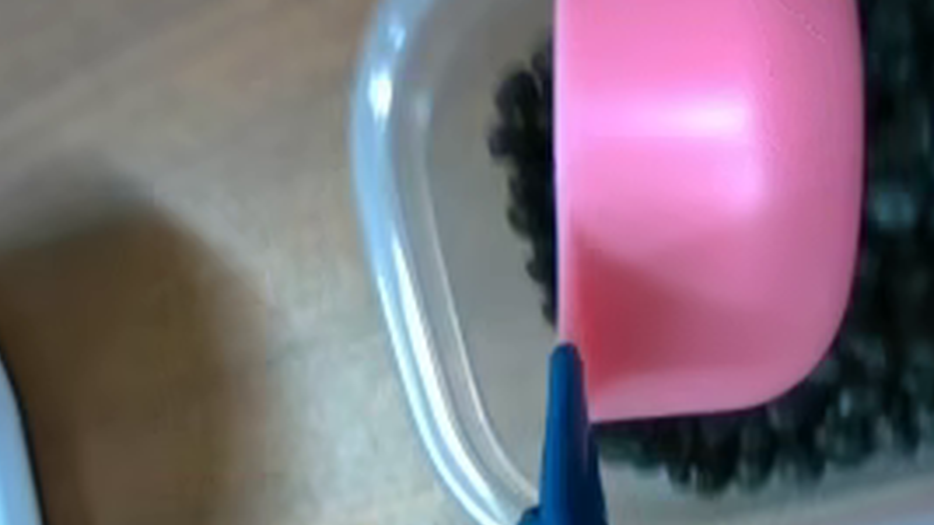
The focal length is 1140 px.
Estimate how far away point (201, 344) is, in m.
0.304
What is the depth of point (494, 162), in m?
0.210
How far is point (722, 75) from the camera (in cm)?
12.3
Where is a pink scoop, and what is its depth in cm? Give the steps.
Pixel: (708, 8)
Edge pixels: (557, 138), (862, 138)
Size in the image = 862 − 557 = 305 px
Physical size ≈ 3.5 cm
Distance = focal length × physical size / size in the image = 1140 × 3.5 / 305 = 13.1 cm
